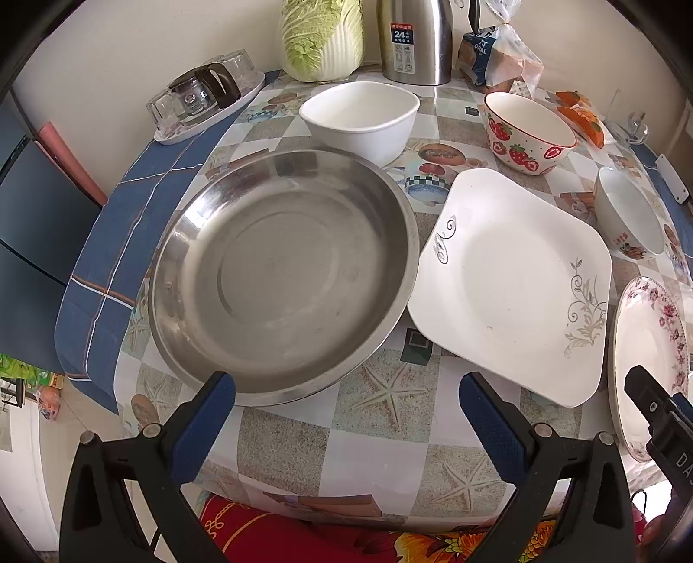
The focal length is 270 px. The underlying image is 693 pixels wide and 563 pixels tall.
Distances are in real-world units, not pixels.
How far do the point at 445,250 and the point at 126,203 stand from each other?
48.8cm

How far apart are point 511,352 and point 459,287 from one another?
61 millimetres

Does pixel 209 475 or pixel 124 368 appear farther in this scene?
pixel 124 368

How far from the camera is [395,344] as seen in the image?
0.180 m

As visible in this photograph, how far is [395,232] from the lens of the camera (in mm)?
193

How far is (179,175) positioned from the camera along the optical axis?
0.308 metres

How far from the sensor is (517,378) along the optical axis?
0.134 m

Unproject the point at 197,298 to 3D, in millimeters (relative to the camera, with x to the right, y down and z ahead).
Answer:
(-137, 1, 219)

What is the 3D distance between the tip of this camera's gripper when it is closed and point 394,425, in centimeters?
6.6

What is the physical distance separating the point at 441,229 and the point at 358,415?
14.4 centimetres

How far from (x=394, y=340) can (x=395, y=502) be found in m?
0.117

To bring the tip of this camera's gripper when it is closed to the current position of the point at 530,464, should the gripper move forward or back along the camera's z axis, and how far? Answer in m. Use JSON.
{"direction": "back", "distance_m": 0.080}

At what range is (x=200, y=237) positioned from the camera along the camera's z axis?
0.240 metres

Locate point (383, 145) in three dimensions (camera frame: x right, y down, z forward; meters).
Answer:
(0.035, -0.138, 0.212)

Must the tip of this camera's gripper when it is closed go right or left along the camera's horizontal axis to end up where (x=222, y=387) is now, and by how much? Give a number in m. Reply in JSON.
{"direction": "left", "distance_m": 0.048}

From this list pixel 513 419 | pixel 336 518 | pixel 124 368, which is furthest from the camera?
pixel 124 368

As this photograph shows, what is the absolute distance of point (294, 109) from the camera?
324mm

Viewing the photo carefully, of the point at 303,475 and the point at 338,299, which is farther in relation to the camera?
the point at 338,299

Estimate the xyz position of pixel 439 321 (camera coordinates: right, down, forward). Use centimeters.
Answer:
(5.8, 1.5, 15.7)

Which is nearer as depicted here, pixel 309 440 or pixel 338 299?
pixel 309 440

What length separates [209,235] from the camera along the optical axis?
245 millimetres

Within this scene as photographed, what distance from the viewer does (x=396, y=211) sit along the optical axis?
18.9 centimetres

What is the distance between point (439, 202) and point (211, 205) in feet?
0.737

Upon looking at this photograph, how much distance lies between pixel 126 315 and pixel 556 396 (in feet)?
1.323

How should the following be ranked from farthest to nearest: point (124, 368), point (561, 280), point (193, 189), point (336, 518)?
point (193, 189) > point (124, 368) > point (561, 280) > point (336, 518)

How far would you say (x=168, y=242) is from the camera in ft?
0.698

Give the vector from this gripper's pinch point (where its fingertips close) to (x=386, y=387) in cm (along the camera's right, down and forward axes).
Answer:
(2.8, 2.6, 4.0)
